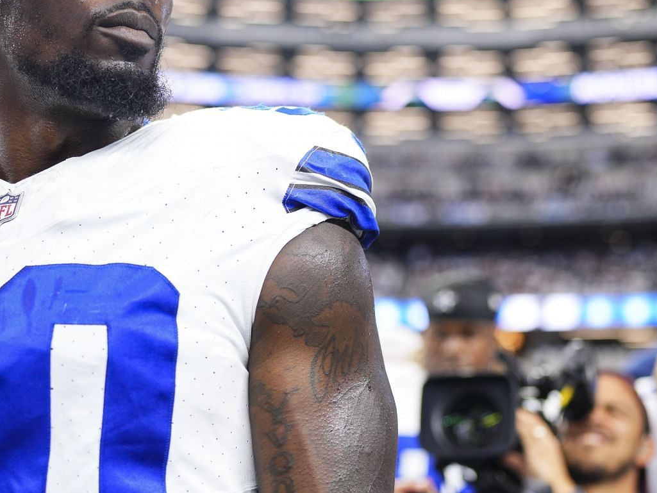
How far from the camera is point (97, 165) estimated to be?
1.44 metres

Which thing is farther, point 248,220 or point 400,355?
point 400,355

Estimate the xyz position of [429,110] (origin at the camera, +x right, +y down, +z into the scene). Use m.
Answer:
(3.41, -4.60, 32.42)

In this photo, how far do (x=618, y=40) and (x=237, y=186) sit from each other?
106 feet

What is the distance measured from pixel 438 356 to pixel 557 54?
99.5 ft

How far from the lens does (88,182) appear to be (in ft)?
4.60

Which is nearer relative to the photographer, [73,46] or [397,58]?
[73,46]

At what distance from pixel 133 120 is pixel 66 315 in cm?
43

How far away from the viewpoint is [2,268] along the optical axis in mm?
1331

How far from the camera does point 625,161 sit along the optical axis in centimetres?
3159

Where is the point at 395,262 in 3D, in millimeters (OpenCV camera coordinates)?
(2226, 534, 32164)

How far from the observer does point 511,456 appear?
2686mm

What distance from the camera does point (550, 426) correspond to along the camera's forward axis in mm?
2781

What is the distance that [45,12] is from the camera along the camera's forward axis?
4.99ft

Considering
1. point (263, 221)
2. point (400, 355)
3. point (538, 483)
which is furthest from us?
point (400, 355)

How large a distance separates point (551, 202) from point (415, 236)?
4522 mm

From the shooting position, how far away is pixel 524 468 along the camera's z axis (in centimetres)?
270

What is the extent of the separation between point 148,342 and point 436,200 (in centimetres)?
3071

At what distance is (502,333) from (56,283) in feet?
87.7

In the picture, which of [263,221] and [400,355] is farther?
[400,355]

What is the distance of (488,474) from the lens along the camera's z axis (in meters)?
2.65

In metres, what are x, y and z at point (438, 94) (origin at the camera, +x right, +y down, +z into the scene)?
(3.70, -5.12, 32.31)

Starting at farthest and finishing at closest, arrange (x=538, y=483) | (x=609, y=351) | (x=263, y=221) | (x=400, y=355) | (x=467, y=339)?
(x=609, y=351) → (x=400, y=355) → (x=467, y=339) → (x=538, y=483) → (x=263, y=221)
